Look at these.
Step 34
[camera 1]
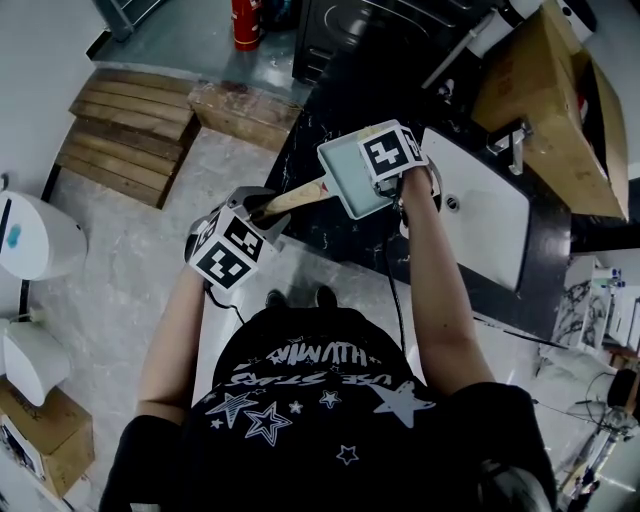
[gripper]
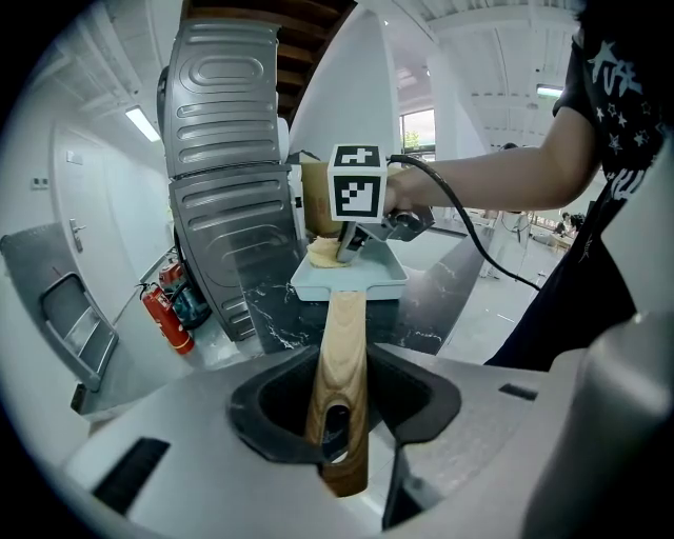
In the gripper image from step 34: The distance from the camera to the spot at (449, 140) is 41.8 inches.
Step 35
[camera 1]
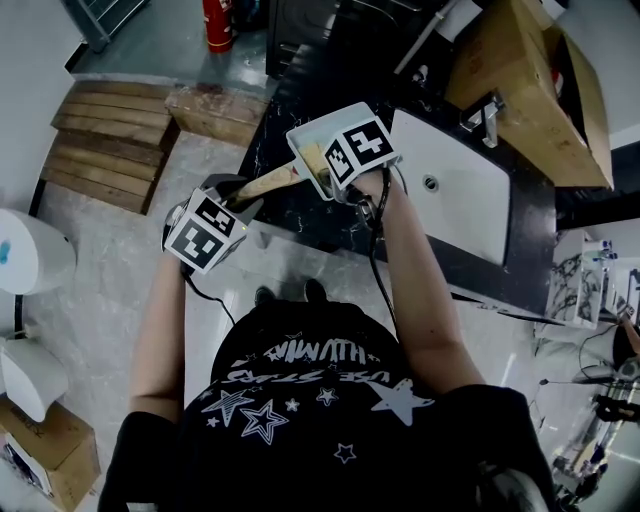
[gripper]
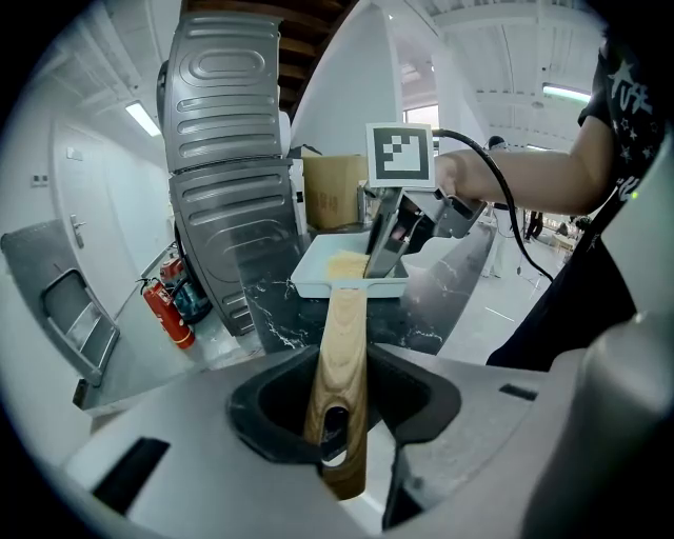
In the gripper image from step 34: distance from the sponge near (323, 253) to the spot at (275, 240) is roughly 20.5 inches
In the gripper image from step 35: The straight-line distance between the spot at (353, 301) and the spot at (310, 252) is 7.3 inches.
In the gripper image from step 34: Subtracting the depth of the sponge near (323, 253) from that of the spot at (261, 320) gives -4.4 inches.
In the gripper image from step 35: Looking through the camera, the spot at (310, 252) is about 11.9 inches away.
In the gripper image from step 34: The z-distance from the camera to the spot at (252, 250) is 26.8 inches.
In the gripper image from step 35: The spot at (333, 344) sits 4.1 inches from the camera.
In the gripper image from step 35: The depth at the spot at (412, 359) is 3.1 inches.
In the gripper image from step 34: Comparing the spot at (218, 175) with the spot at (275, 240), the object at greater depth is the spot at (275, 240).
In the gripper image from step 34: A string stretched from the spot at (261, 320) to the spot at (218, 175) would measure 24.9 inches.
